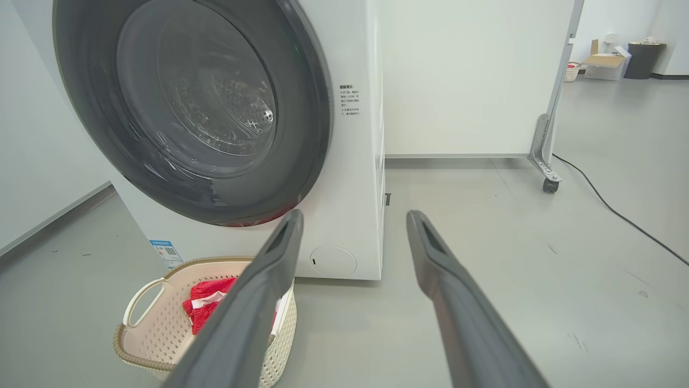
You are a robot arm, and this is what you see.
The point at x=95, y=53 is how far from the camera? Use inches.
About 15.6 inches
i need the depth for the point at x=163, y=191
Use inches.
About 19.4 inches
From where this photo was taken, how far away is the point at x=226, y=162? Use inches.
About 20.2 inches
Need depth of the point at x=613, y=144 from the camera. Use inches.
About 46.3 inches
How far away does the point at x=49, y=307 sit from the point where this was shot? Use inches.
About 26.1 inches
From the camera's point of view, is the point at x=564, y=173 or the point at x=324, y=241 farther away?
The point at x=564, y=173
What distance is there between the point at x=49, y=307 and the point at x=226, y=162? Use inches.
About 26.7 inches
